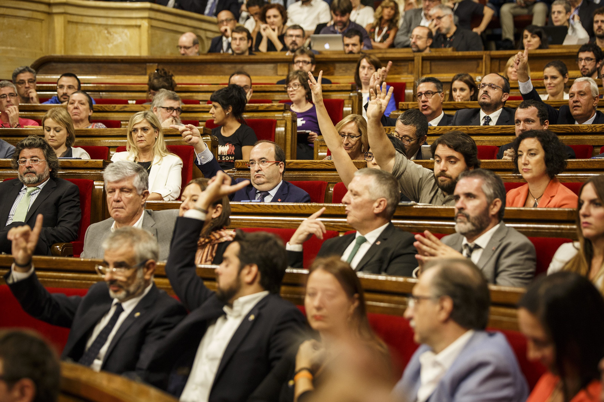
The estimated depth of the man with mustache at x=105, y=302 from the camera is 3.47 m.
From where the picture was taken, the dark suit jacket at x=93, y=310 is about 3.44 m away.
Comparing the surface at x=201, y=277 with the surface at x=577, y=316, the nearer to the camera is the surface at x=577, y=316.
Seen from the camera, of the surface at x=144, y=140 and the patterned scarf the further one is the surface at x=144, y=140.
